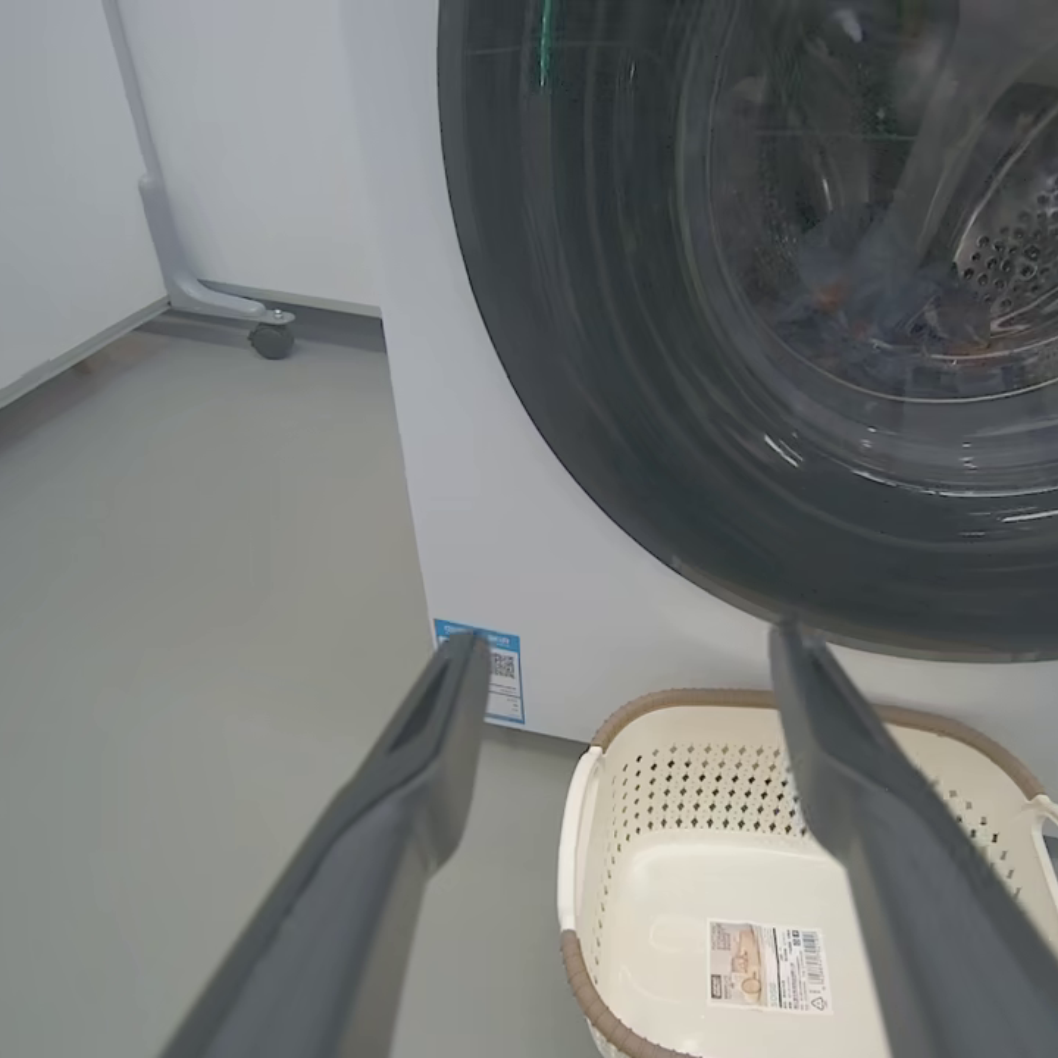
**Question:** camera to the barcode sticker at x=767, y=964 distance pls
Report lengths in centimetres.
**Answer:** 47.6 cm

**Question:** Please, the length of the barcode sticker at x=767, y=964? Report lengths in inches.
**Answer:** 3.0 in

